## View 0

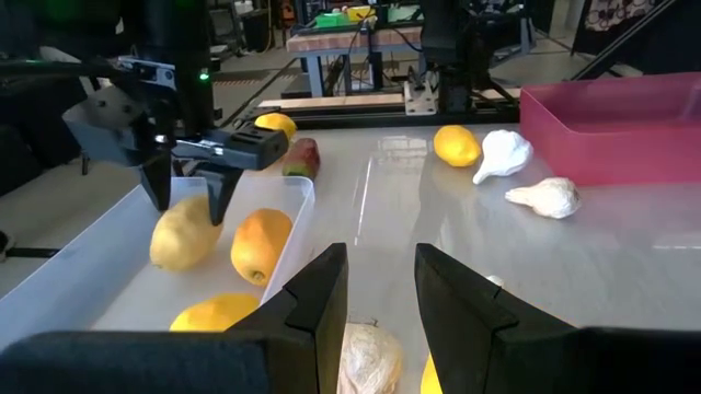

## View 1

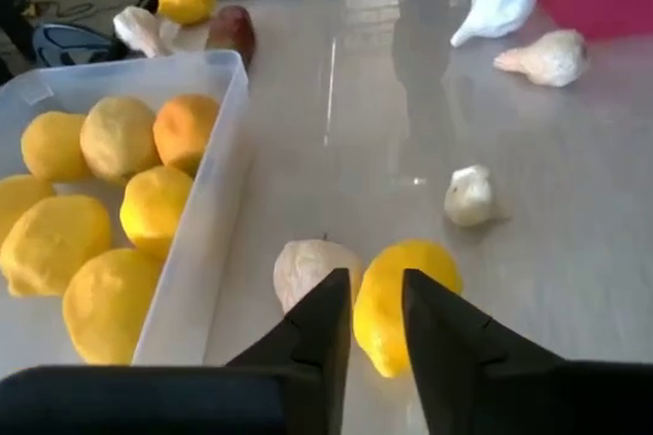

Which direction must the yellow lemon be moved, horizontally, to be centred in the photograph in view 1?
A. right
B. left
A
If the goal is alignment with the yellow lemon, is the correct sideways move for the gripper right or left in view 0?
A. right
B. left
A
